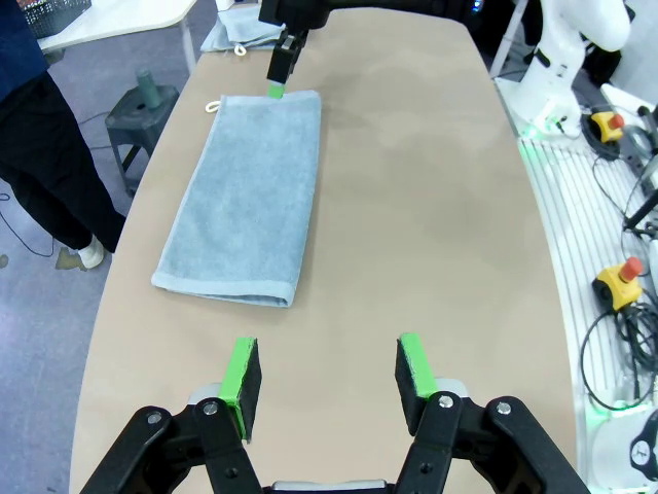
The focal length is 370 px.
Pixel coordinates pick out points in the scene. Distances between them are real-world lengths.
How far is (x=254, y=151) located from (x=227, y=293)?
8.81 inches

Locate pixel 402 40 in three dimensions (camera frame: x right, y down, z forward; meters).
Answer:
(0.163, -0.467, 0.716)

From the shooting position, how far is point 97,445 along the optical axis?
323 mm

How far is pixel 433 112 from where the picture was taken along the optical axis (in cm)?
59.5

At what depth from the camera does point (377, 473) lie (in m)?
0.335

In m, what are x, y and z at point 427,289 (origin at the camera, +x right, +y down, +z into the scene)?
(0.119, 0.043, 0.437)

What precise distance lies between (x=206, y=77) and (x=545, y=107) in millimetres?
761

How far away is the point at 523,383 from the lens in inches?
15.07

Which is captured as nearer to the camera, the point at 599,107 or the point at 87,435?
the point at 87,435

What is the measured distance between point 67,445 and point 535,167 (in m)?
1.740

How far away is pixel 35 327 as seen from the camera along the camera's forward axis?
1.224 metres

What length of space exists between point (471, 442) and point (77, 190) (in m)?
1.197

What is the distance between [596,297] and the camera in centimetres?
59.7

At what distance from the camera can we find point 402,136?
1.839ft

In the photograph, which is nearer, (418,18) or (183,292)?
(183,292)

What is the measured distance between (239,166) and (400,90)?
1.071ft

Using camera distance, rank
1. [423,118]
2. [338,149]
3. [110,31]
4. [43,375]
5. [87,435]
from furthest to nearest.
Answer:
[43,375] → [110,31] → [423,118] → [338,149] → [87,435]

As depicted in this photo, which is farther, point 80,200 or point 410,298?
point 80,200

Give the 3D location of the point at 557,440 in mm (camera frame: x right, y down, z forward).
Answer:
(275, 223, 346)

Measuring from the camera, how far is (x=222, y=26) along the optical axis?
0.697 metres

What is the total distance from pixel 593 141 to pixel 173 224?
3.343 ft

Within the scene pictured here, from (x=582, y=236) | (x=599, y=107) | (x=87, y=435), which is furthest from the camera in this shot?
(x=599, y=107)

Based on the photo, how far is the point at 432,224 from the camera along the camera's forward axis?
48.2 centimetres
